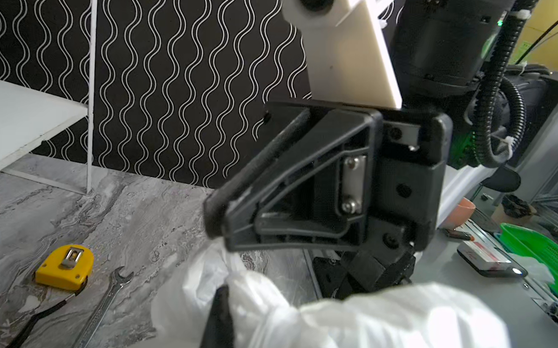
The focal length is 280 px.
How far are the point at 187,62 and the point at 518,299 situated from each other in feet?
2.657

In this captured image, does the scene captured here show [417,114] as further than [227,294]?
Yes

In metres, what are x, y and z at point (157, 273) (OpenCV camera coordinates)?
(-0.183, 0.137, 0.419)

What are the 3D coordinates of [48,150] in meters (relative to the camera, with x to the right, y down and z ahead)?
(-0.524, -0.048, 0.576)

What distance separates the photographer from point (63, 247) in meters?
0.366

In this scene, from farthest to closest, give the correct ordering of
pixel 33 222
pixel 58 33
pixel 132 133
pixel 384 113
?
pixel 132 133, pixel 58 33, pixel 33 222, pixel 384 113

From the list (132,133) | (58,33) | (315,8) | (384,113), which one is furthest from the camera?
(132,133)

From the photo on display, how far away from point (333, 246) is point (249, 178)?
53 millimetres

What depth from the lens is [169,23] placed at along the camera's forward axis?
483 mm

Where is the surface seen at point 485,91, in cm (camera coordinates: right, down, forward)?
(12.6, -4.9, 19.2)

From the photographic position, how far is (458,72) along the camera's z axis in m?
0.186

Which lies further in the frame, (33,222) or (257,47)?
(257,47)

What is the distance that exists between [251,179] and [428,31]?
0.141 m

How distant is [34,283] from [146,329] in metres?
0.156

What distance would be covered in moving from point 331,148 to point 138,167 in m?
0.620

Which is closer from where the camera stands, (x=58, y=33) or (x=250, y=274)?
(x=250, y=274)

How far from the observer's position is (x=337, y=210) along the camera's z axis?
0.147 m

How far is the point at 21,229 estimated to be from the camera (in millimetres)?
385

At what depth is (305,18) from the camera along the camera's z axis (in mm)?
131

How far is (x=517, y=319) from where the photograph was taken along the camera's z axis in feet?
2.080

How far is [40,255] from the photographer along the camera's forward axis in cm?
36.9

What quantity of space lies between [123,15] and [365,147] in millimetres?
530

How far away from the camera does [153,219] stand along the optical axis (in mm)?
497
